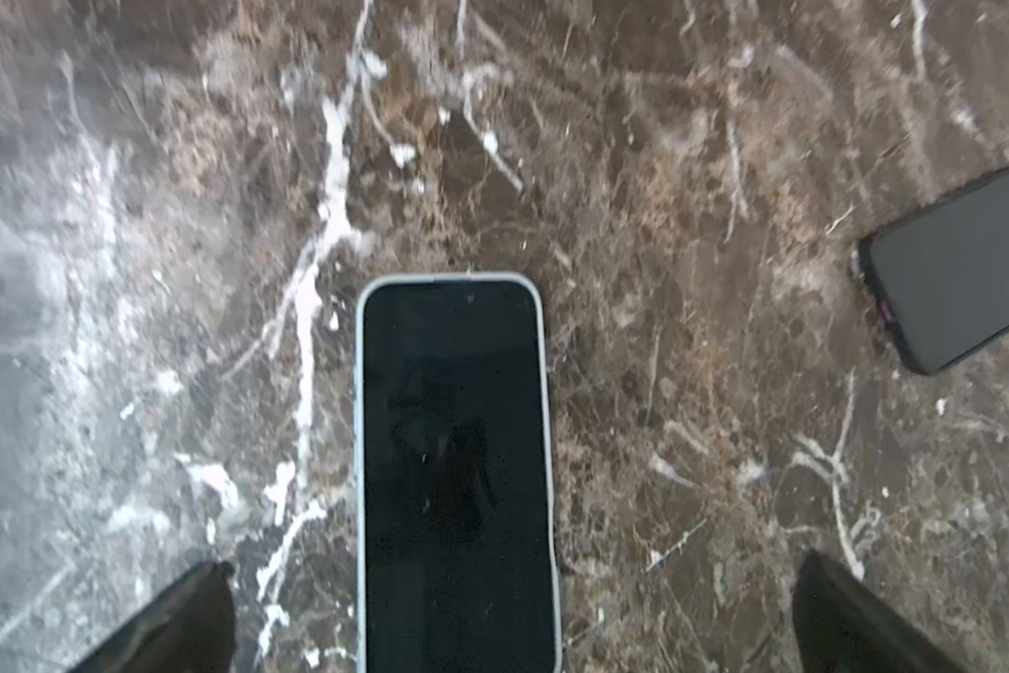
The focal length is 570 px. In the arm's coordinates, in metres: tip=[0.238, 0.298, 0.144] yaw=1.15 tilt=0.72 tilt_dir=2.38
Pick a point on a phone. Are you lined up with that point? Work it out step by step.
Phone: pixel (457, 559)
Going straight down, the gripper lands at: (411, 477)
Offset right in the picture ≈ 0.018 m
Offset up in the picture ≈ -0.029 m
Picture right, in the arm's axes = (cos(yaw), sin(yaw)) = (cos(1.15), sin(1.15)) = (0.408, 0.913)
Picture up, in the arm's axes = (-sin(yaw), cos(yaw)) = (-0.913, 0.408)
Move = offset right · picture right + offset up · picture up = 0.018 · (0.408, 0.913) + (-0.029) · (-0.913, 0.408) = (0.034, 0.005) m
New position = tip + move = (0.238, 0.298) + (0.034, 0.005) = (0.272, 0.303) m
Length of the move = √(0.034² + 0.005²) = 0.034 m
Lined up (within 0.02 m)? 0.034 ≥ 0.02, so no
